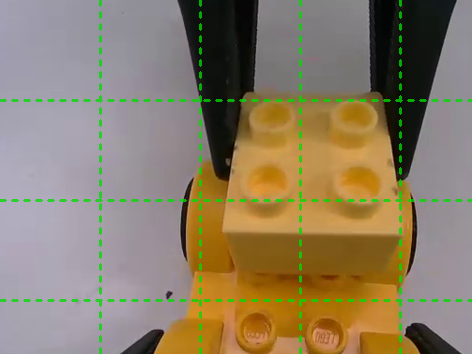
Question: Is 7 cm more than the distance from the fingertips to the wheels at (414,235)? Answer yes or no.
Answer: Yes

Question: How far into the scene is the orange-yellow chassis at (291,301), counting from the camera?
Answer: 9 cm

